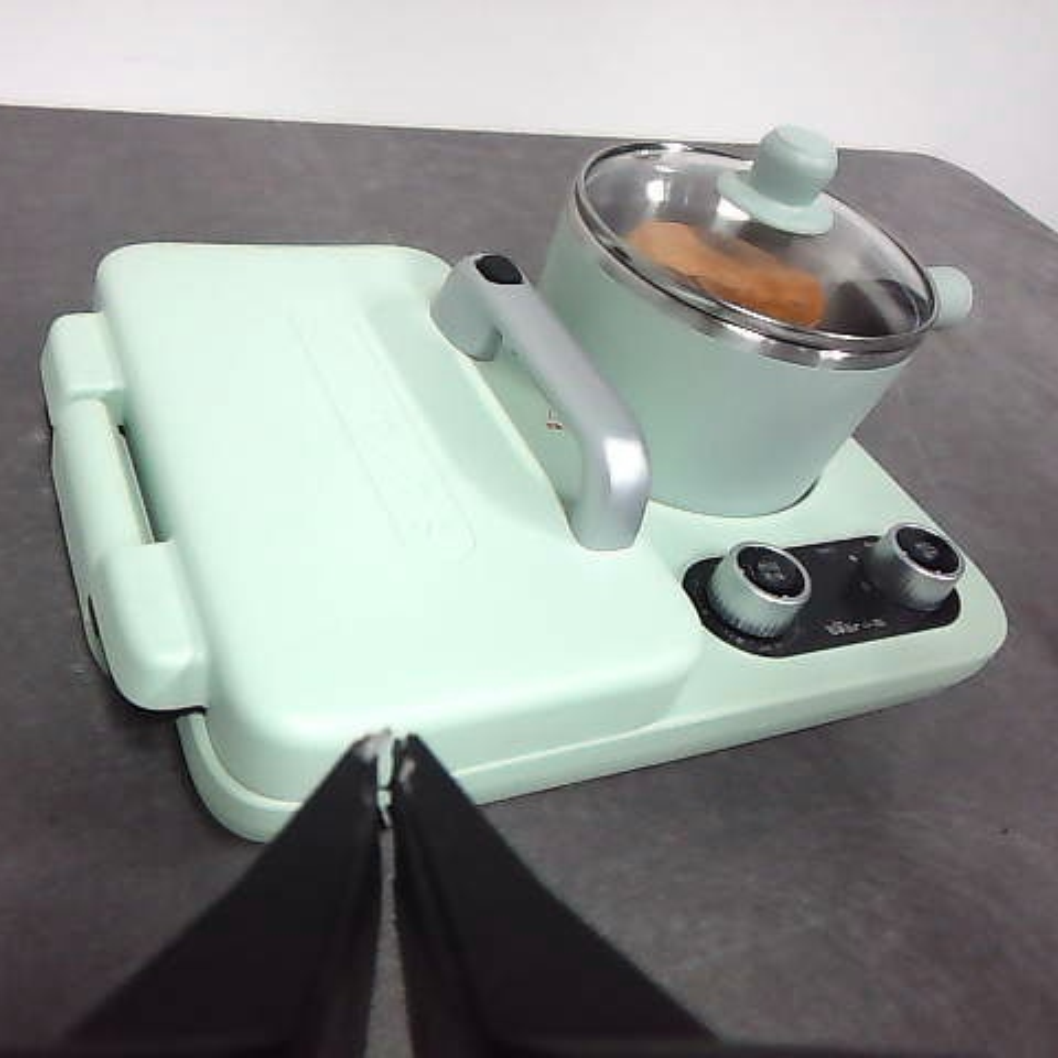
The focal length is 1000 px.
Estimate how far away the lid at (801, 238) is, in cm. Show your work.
Physical size ≈ 15.2 cm
Edges: (593, 160), (934, 288)
Size in pixels = √((934 - 593)² + (288 - 160)²) = 364 px
Depth = focal length × physical size / size in pixels = 1000 × 15.2 / 364 = 41.8 cm
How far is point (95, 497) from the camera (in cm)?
33.5
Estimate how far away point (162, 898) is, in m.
0.32
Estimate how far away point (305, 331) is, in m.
0.40
